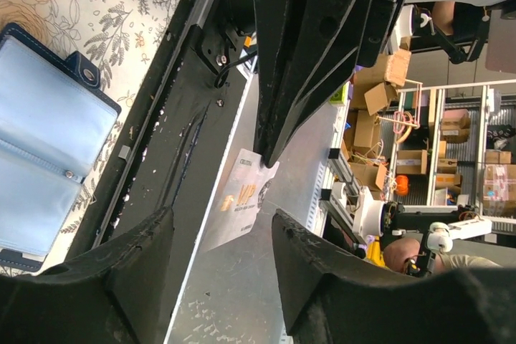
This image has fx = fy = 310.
<question>What distance along the pointing axis separates the jaws from the card holder at (x=9, y=186) (centimetres)? Reply in plain English.</question>
<answer>The remaining forward travel before the fingers are even with the card holder at (x=9, y=186) is 5.1 centimetres.</answer>
<question>What is the lateral distance, with direction, from the gripper tips to the card holder at (x=9, y=186) (centimetres)? Reply in plain English.</question>
<answer>For the fingers to line up with the card holder at (x=9, y=186), the hand should shift 15.1 centimetres left.</answer>
